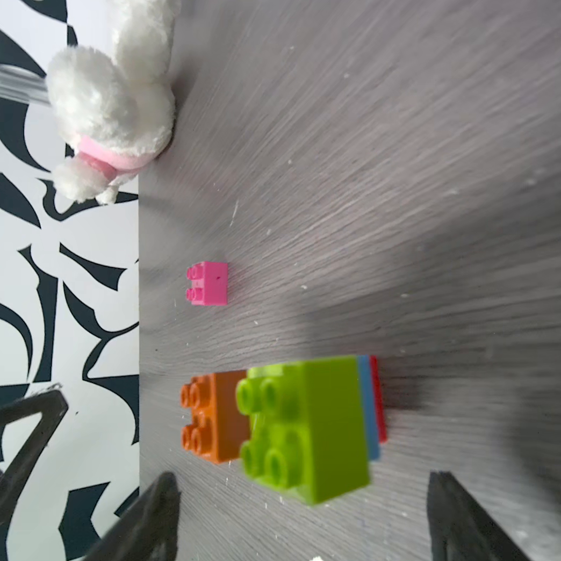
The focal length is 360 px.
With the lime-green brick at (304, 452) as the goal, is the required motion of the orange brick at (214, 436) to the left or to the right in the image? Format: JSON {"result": "right"}
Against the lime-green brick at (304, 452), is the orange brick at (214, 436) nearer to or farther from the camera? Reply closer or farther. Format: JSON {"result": "farther"}
